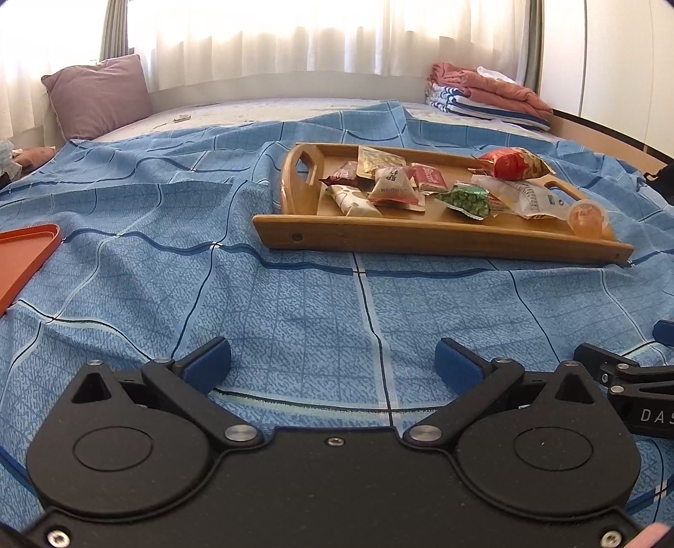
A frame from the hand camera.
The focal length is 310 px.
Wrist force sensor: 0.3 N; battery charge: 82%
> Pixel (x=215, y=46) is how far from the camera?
1.259 metres
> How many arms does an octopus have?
An octopus has eight arms.
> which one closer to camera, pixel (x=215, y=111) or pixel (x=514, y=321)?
Pixel (x=514, y=321)
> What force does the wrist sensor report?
The wrist sensor reports a force of 0.3 N.
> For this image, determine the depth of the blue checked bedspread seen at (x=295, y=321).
0.167 metres
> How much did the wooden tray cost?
Can't tell from the photo
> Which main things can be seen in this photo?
Bed, blue bedspread, wooden tray, snack packets, pillow, folded bedding, curtains, black gripper
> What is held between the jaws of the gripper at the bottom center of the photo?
Nothing
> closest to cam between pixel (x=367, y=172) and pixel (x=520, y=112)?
Pixel (x=367, y=172)
